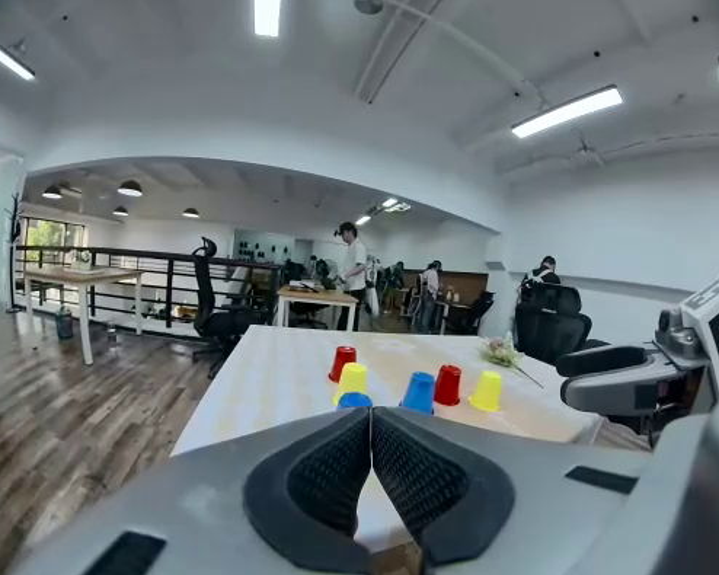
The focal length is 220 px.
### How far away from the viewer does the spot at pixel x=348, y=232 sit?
115.8 in or so.

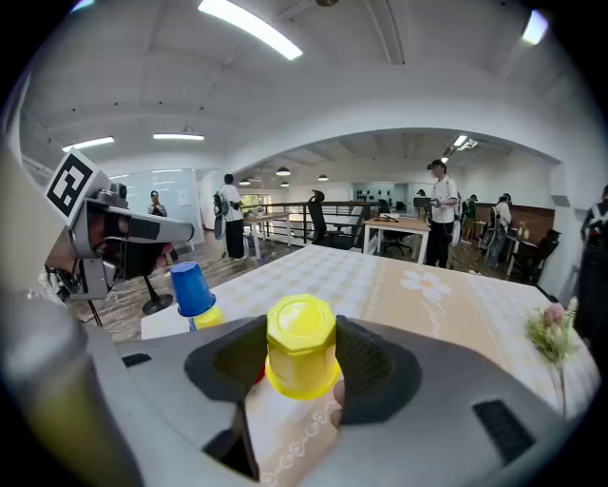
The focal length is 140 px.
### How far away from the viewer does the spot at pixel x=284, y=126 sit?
98.5 in or so.

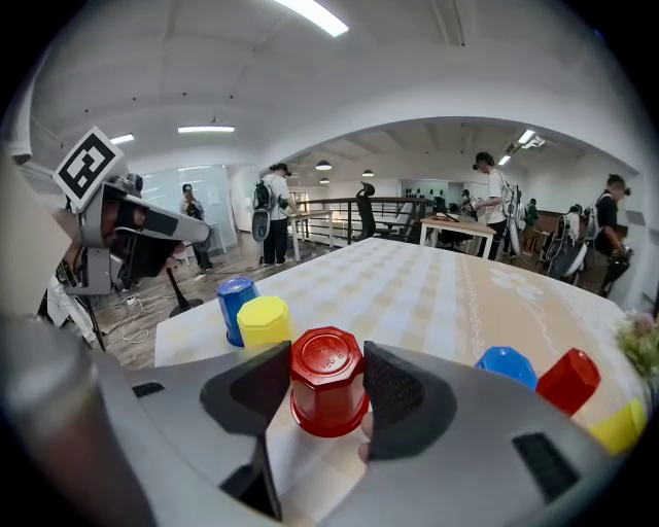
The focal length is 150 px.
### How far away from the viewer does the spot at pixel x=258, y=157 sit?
152.8 in or so.

